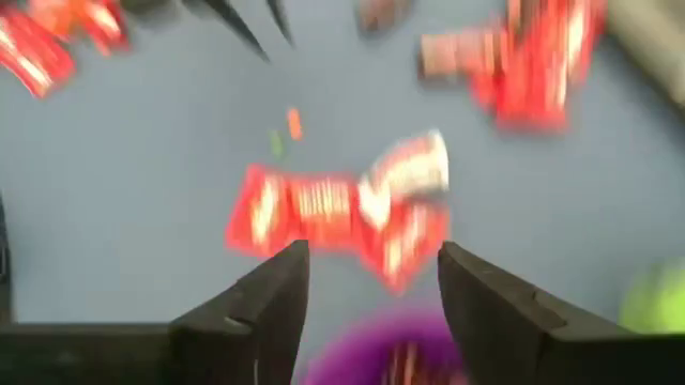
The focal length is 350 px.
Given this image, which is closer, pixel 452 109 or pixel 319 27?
pixel 452 109

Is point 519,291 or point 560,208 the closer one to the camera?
point 519,291

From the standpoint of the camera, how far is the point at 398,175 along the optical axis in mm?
341

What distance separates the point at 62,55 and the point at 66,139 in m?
0.13

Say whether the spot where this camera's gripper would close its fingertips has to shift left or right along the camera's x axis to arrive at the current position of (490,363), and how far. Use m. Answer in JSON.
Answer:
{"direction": "right", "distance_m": 0.022}

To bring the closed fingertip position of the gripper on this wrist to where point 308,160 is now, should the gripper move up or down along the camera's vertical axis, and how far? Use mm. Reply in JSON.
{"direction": "up", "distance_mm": 56}

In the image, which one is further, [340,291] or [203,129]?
[203,129]

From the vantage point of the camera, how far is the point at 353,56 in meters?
0.43

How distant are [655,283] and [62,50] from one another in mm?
758

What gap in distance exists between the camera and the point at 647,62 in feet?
1.18

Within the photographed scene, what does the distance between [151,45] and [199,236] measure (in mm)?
294

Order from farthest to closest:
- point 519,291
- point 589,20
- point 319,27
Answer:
1. point 319,27
2. point 589,20
3. point 519,291

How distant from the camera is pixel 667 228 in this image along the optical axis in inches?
12.57

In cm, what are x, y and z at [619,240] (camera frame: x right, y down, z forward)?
(25.8, 4.3, 32.2)

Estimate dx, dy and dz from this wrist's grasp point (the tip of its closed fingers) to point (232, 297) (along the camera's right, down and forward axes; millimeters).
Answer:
(-32, 2, -42)

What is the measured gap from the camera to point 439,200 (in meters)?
0.36

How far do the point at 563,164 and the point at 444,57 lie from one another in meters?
0.18

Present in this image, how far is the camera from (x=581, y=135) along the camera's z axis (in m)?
0.36

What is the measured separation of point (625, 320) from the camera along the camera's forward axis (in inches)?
11.62

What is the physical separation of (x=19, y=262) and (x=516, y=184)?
22.08 inches

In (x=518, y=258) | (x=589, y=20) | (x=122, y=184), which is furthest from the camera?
(x=122, y=184)

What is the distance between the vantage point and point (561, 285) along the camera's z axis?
12.46 inches

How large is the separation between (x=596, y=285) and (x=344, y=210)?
0.800 ft

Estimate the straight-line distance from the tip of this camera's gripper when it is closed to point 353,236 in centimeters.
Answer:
24.0

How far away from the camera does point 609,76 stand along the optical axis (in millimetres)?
375

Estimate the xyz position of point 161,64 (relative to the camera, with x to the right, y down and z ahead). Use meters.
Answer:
(-0.249, -0.175, 0.465)

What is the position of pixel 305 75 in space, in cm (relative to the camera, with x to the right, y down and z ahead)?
(-4.8, -14.7, 42.9)
